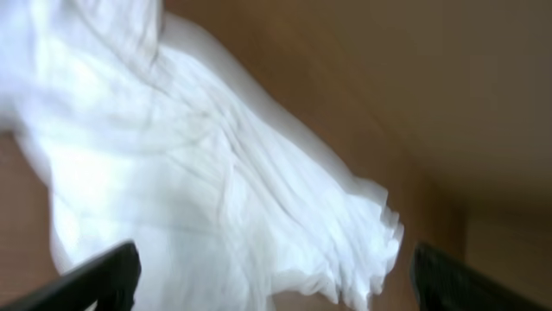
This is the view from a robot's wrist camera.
Taking depth into account, the spot at (321, 225) and the spot at (62, 257) are 28 centimetres apart.
The spot at (62, 257) lies at roughly 18 centimetres from the camera.
Between the spot at (531, 114) and the spot at (383, 211), the distance is 26 centimetres.
Looking through the camera, the spot at (206, 128) is about 27 centimetres away.
The photo places the spot at (531, 114) at a depth of 39 centimetres.
In the comparison between the spot at (151, 219) and the spot at (292, 144), the closer to the camera is the spot at (151, 219).
Comparing how far the spot at (321, 225) and the spot at (383, 211) are from the camera, the nearer is the spot at (321, 225).
